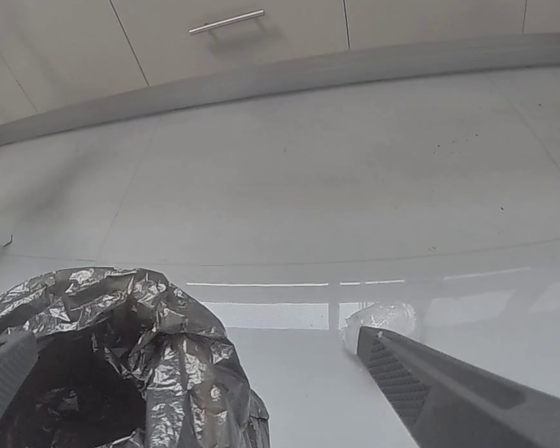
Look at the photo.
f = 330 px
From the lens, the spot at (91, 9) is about 20.5 inches away.
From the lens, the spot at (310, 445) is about 13.3 inches away.
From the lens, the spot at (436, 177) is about 21.2 inches away.
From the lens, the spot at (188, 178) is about 24.8 inches away.
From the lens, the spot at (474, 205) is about 19.5 inches away.
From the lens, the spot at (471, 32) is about 22.9 inches away.
